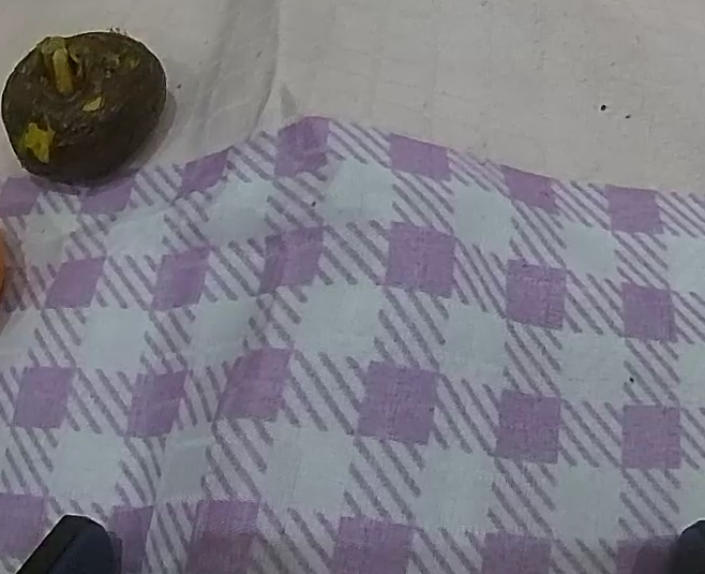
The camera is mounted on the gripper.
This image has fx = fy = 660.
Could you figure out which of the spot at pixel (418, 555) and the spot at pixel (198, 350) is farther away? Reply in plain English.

The spot at pixel (198, 350) is further.

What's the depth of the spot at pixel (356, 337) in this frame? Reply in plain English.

Maybe 113 millimeters.

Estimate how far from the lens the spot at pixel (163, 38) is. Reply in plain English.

That's 172 millimeters.

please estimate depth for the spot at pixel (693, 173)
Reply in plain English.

Close to 142 millimeters.

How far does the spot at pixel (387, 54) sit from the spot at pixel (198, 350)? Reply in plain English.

Somewhere around 86 millimeters.

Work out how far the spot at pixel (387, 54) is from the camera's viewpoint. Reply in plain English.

Around 157 millimeters.

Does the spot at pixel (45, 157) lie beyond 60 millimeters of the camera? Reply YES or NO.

YES

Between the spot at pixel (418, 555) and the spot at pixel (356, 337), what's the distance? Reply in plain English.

Around 38 millimeters, point to point.

